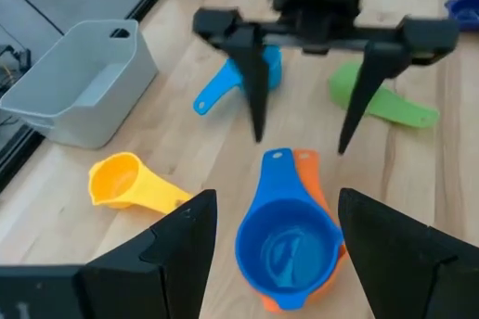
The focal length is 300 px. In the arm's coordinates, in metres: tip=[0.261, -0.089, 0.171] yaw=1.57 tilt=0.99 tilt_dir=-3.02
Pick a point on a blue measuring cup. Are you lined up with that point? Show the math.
Blue measuring cup: pixel (289, 236)
Going straight down, the gripper lands at: (300, 288)
Gap right in the image ≈ -0.007 m
Gap up in the image ≈ 0.049 m
Image right, in the arm's axes = (cos(yaw), sin(yaw)) = (cos(1.57), sin(1.57)) = (0.001, 1.000)
Image up, in the arm's axes = (-sin(yaw), cos(yaw)) = (-1.000, 0.001)
Move = gap right * image right + gap up * image up = -0.007 * (0.001, 1.000) + 0.049 * (-1.000, 0.001) = (-0.049, -0.007) m
Target = tip + move = (0.261, -0.089) + (-0.049, -0.007) = (0.212, -0.096) m
Distance to move = sqrt((-0.049)^2 + (-0.007)^2) = 0.049 m
Lined up (within 0.02 m)? 0.049 >= 0.02, so no
